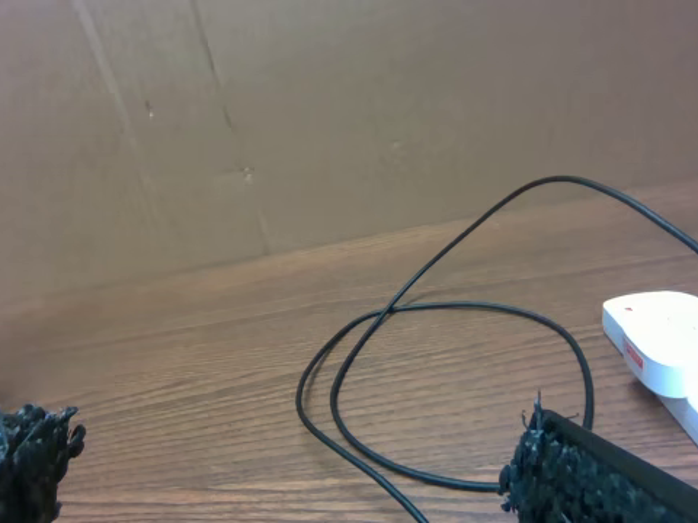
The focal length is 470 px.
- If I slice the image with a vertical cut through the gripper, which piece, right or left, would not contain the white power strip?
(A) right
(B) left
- B
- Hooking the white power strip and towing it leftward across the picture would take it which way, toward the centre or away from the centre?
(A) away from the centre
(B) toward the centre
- B
